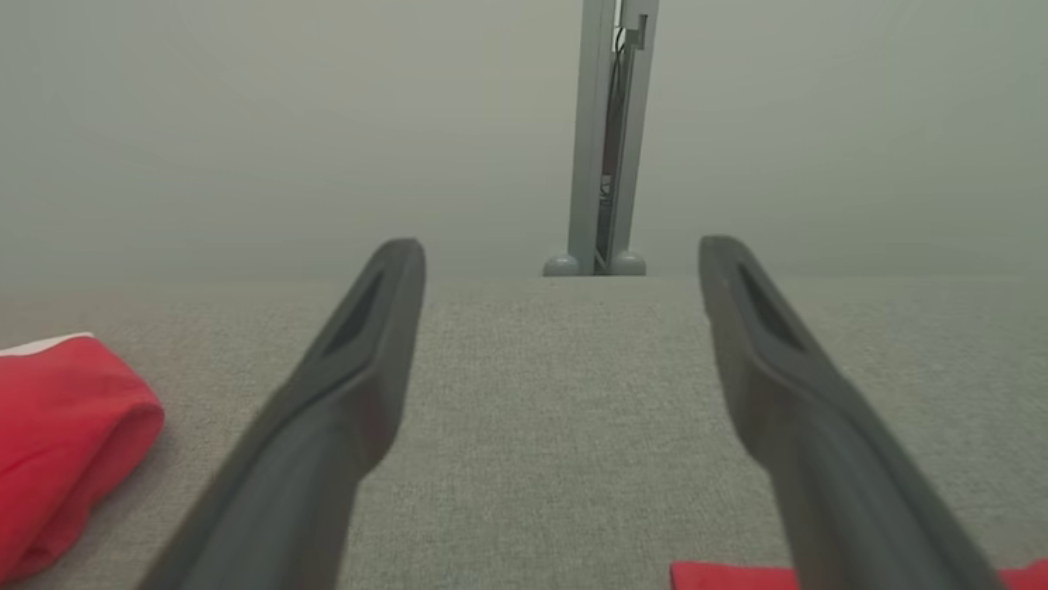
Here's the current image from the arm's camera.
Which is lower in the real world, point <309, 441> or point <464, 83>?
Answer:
point <464, 83>
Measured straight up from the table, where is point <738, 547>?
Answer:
0.0 cm
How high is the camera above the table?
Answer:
20.5 cm
